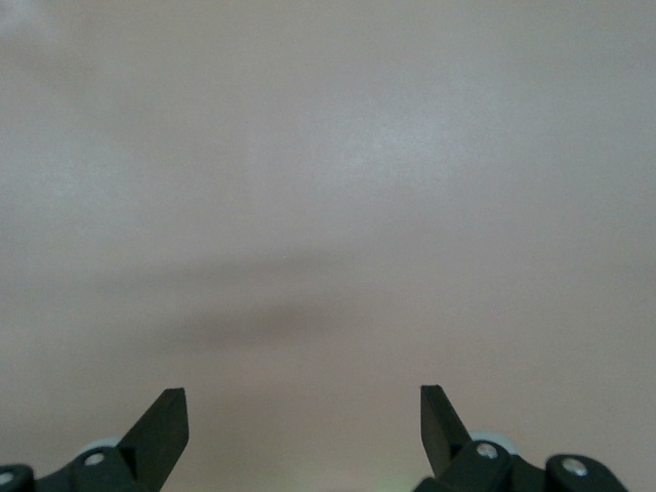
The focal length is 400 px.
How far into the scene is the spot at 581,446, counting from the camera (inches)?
26.4 inches
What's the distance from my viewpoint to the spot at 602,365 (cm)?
65.0 centimeters
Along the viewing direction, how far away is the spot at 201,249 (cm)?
63.4 centimeters
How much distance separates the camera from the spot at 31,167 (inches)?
24.3 inches
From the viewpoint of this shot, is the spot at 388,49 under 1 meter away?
yep
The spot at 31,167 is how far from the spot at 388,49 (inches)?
22.9 inches
